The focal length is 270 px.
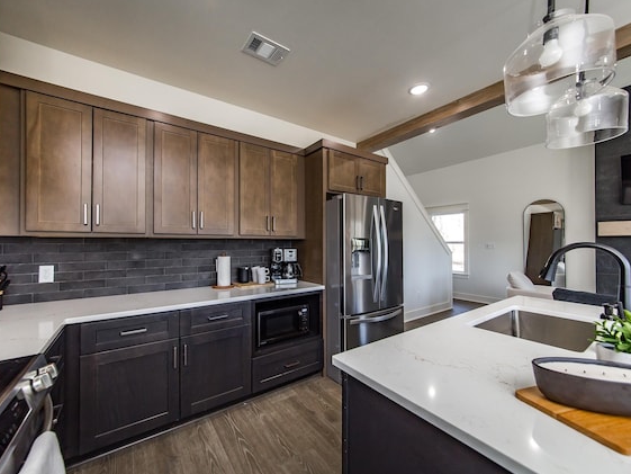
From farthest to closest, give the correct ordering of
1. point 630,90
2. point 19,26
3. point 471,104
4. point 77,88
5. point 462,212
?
1. point 462,212
2. point 630,90
3. point 471,104
4. point 77,88
5. point 19,26

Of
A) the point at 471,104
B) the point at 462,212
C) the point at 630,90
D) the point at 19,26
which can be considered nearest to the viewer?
the point at 19,26

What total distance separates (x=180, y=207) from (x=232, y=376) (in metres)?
1.39

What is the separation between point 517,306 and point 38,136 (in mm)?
3219

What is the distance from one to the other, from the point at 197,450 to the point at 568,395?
1919 mm

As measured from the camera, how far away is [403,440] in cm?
80

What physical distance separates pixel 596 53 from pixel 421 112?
6.04 feet

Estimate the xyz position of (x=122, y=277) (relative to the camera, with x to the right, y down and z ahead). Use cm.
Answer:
(-159, 33, 207)

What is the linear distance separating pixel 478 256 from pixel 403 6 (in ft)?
18.4

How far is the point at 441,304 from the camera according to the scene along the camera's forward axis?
5123mm

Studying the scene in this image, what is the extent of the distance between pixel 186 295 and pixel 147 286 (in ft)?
1.35

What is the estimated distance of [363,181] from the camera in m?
3.04

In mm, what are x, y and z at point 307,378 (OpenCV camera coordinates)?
(-90, 1338, 2529)

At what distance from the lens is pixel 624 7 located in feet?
5.96

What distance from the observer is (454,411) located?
2.30ft

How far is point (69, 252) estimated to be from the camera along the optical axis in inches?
73.7

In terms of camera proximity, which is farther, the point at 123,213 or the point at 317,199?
the point at 317,199

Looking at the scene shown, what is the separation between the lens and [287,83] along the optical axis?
238cm

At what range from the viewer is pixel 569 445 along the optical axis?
0.59 metres

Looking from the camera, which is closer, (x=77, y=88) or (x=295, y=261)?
(x=77, y=88)

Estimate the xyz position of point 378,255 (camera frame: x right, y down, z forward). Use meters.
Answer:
(0.62, 0.18, 2.78)

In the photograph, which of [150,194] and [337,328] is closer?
[150,194]

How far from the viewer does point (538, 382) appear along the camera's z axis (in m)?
0.75
